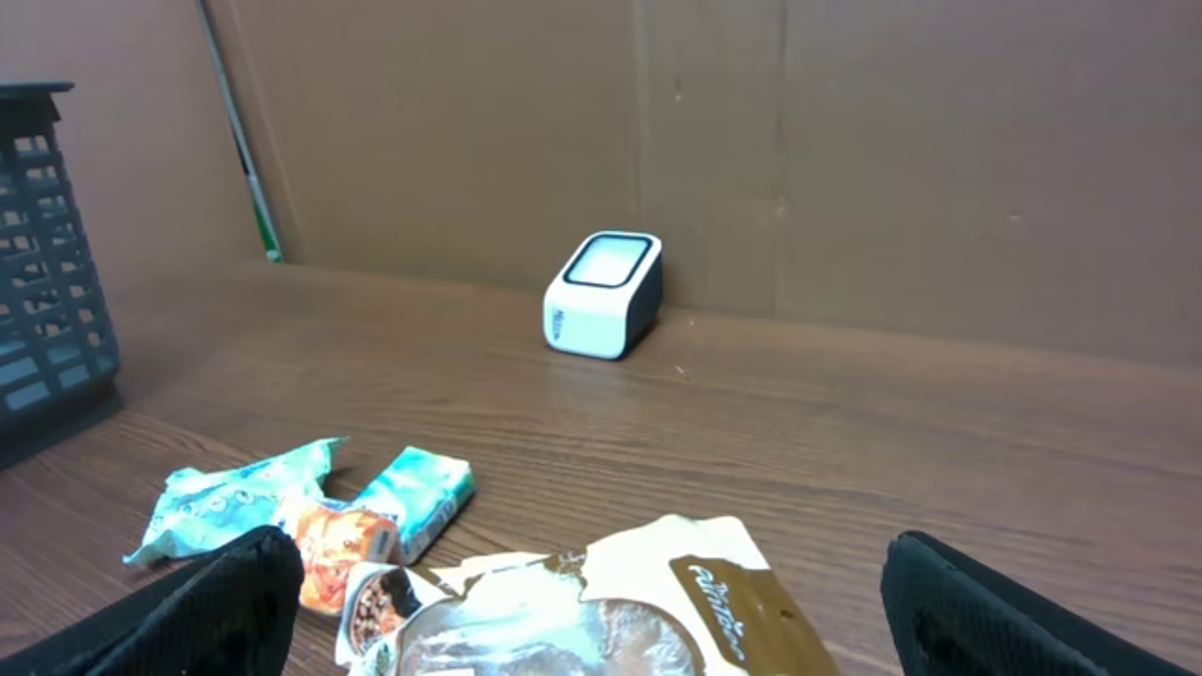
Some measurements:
1. To put the grey basket at (57, 331) at the teal pack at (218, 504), which way in the frame must it move? Answer with up or down.
Down
2. When the white barcode scanner is moved to the grey basket at (57, 331), does it go right or left in the photo?
Left
3. Which is it in the photo: is the teal pack up or down from the white barcode scanner?
Down
4. To reach the white barcode scanner, which way would the teal pack need to slide across the image, right or left?
Right
5. Is the teal pack farther from the camera or closer to it than the white barcode scanner?
Closer
6. Based on the image, is the white barcode scanner less than 200 mm across?
Yes
